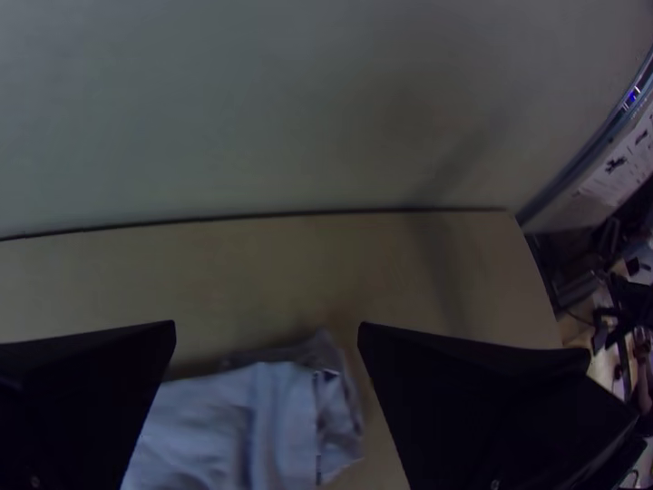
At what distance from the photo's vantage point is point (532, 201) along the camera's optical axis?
2.601 ft

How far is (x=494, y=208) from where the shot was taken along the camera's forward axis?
755 millimetres

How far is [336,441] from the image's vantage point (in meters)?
0.337

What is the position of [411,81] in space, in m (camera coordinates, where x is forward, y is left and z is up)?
(0.350, -0.116, 0.205)

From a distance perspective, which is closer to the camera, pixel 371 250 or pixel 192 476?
pixel 192 476

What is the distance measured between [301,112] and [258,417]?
0.377m

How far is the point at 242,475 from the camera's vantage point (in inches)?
11.64

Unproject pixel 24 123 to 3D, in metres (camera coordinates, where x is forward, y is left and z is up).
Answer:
(0.203, 0.321, 0.141)

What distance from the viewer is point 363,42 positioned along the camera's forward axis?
28.8cm

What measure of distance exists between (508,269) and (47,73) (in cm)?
88.7

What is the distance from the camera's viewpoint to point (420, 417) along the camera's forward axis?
70 mm

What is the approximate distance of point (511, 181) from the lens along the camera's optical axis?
0.649 m

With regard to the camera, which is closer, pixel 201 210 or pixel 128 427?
pixel 128 427

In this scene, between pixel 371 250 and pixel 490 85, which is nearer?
pixel 490 85

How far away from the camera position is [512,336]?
1.866 feet

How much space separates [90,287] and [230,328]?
0.673ft

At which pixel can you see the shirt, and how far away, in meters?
(223, 427), 0.318 meters

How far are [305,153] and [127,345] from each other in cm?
38.4
